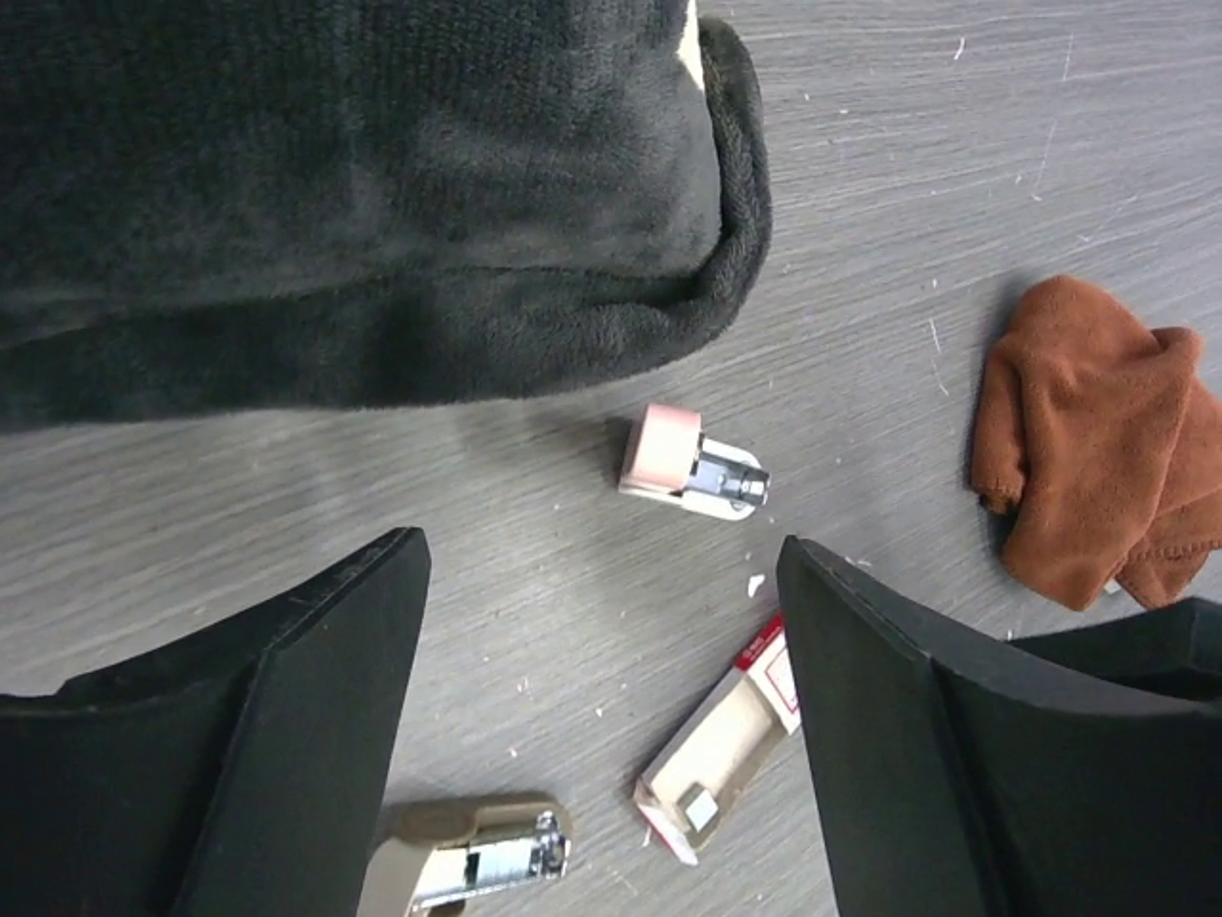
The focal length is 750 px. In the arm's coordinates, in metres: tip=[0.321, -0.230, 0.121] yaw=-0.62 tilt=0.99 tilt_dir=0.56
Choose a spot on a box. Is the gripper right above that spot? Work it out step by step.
Box: at (684, 793)
Going straight down, the gripper lands at: (438, 513)
Error right in the image ≈ 0.100 m
Error up in the image ≈ -0.112 m
Image right, in the arm's axes = (cos(yaw), sin(yaw)) = (cos(-0.62), sin(-0.62)) = (0.814, -0.581)
Image up, in the arm's axes = (-sin(yaw), cos(yaw)) = (0.581, 0.814)
Move = error right · image right + error up · image up = 0.100 · (0.814, -0.581) + (-0.112) · (0.581, 0.814) = (0.016, -0.149) m
Target = tip + move = (0.321, -0.230) + (0.016, -0.149) = (0.337, -0.379) m
Distance to move = √(0.016² + (-0.149)²) = 0.150 m
Lined up (within 0.02 m)? 0.150 ≥ 0.02, so no
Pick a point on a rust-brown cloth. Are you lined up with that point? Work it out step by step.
Rust-brown cloth: at (1096, 444)
Going straight down, the gripper lands at: (438, 513)
Error right in the image ≈ 0.311 m
Error up in the image ≈ 0.029 m
Image right, in the arm's axes = (cos(yaw), sin(yaw)) = (cos(-0.62), sin(-0.62)) = (0.814, -0.581)
Image up, in the arm's axes = (-sin(yaw), cos(yaw)) = (0.581, 0.814)
Move = error right · image right + error up · image up = 0.311 · (0.814, -0.581) + 0.029 · (0.581, 0.814) = (0.270, -0.157) m
Target = tip + move = (0.321, -0.230) + (0.270, -0.157) = (0.591, -0.387) m
Distance to move = √(0.270² + (-0.157)²) = 0.312 m
Lined up (within 0.02 m)? 0.312 ≥ 0.02, so no
